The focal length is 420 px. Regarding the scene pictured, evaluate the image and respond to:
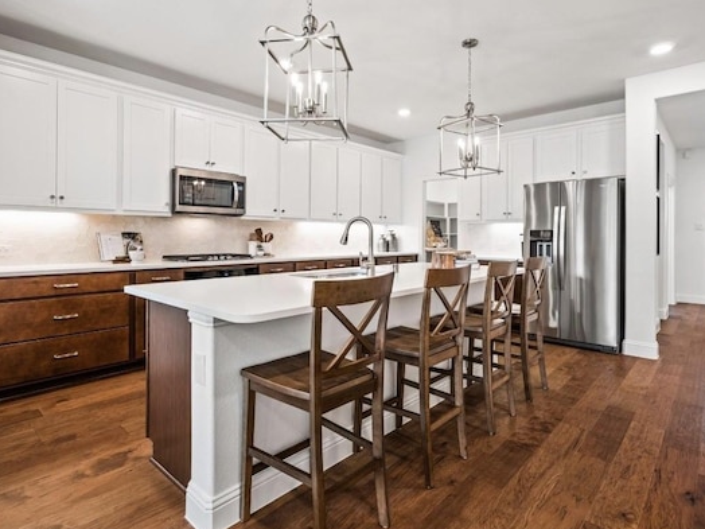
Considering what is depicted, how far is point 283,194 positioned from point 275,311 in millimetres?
3658

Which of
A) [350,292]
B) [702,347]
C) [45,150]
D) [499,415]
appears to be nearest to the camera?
[350,292]

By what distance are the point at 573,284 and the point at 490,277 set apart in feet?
8.18

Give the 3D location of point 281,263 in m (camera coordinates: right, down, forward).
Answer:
(-0.75, -0.02, 4.57)

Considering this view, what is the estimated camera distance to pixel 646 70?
3.70 m

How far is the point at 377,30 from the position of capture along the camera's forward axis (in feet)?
10.3

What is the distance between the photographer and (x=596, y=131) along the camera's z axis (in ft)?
14.5

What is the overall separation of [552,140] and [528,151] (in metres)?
0.30

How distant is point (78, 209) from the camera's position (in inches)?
139

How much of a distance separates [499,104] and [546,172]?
38.7 inches

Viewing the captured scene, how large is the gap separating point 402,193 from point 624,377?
410cm

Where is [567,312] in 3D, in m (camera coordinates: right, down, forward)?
(2.27, 0.51, 4.30)

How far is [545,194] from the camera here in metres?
4.47

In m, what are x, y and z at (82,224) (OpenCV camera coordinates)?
(-2.34, -0.36, 3.80)

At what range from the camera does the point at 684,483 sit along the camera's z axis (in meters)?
1.87

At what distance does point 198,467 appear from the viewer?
1719 mm

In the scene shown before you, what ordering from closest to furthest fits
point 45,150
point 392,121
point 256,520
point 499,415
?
point 256,520
point 499,415
point 45,150
point 392,121

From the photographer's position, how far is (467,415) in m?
2.67

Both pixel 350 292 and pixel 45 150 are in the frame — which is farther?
pixel 45 150

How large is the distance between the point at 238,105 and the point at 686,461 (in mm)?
5007

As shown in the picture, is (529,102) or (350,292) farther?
(529,102)

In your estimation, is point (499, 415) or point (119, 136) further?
point (119, 136)

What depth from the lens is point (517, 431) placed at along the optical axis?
243 centimetres
